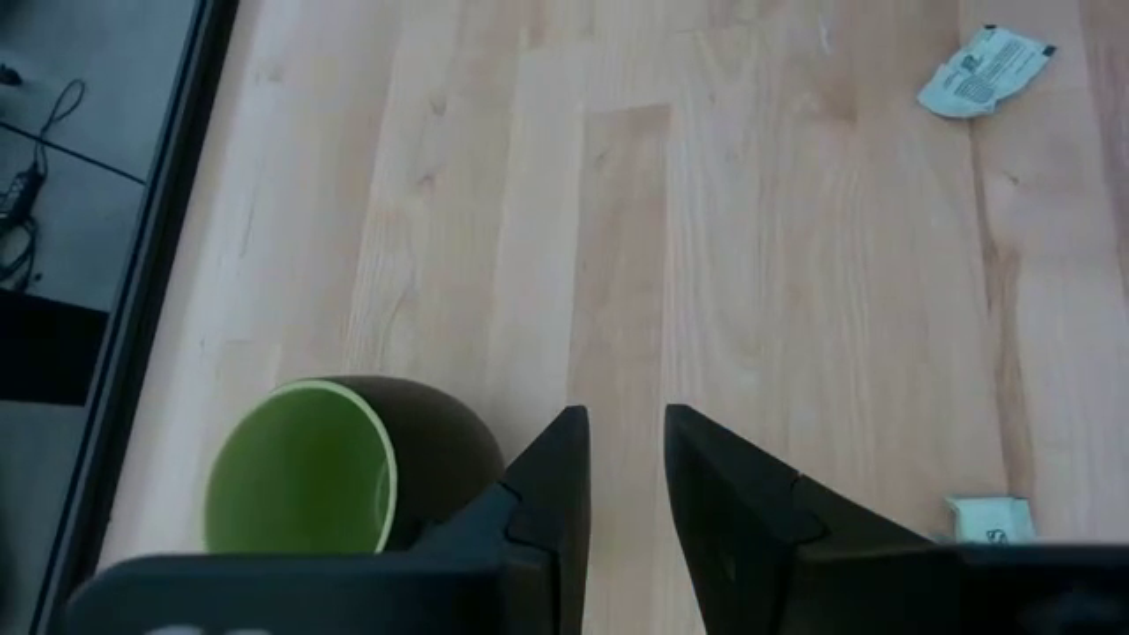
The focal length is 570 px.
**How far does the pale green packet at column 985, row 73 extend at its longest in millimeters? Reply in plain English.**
About 50 millimetres, I think.

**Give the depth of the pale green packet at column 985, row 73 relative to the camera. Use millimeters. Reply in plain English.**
About 262 millimetres from the camera.

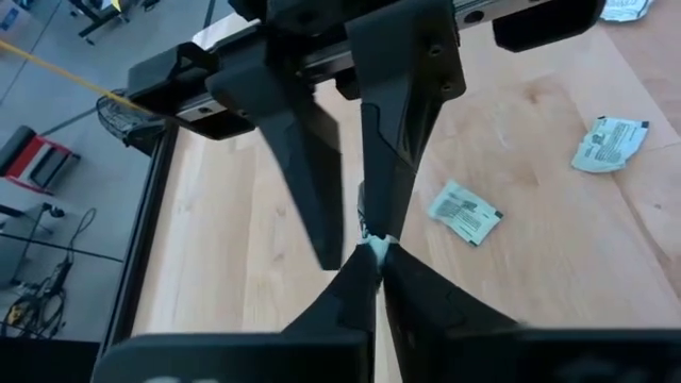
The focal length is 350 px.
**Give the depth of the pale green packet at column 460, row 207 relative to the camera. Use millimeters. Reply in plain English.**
About 283 millimetres from the camera.

